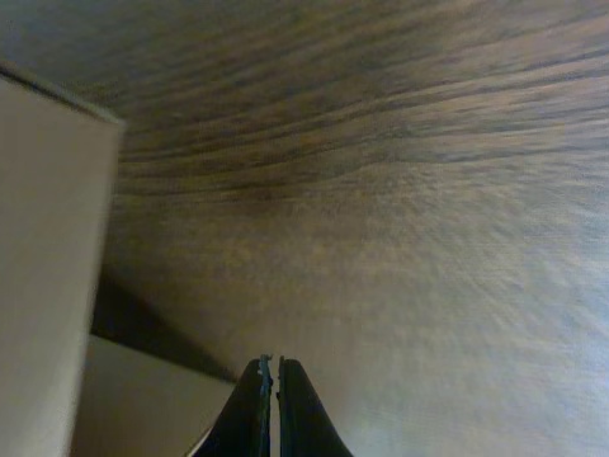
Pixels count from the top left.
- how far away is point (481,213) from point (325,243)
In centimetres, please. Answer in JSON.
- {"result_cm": 4.6}
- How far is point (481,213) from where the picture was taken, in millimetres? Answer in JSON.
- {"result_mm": 106}
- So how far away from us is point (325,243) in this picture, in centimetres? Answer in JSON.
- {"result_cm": 13.2}
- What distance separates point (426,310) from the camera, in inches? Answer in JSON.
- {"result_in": 4.9}
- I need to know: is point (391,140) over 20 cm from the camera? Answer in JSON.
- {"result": false}
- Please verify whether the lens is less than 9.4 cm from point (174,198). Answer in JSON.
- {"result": false}
